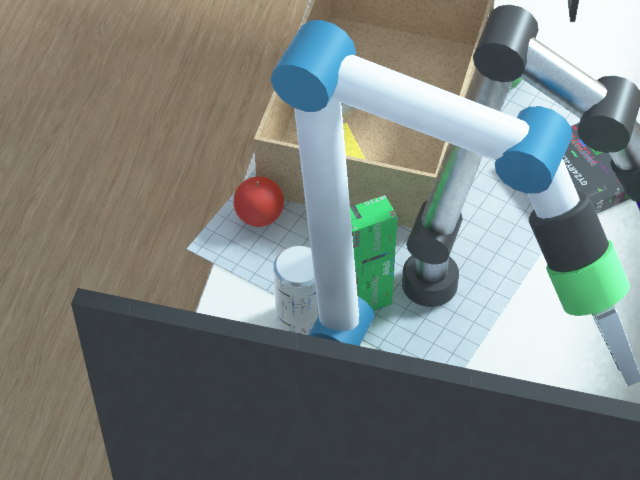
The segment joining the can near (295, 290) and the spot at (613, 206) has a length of 0.51 m.
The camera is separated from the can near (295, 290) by 1.90 m.
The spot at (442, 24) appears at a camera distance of 2.30 m.
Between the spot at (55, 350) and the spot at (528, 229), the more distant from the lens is the spot at (55, 350).
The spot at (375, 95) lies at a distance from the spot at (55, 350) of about 1.68 m.
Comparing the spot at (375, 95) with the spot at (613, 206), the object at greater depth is the spot at (613, 206).
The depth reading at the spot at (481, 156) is 1.79 m.
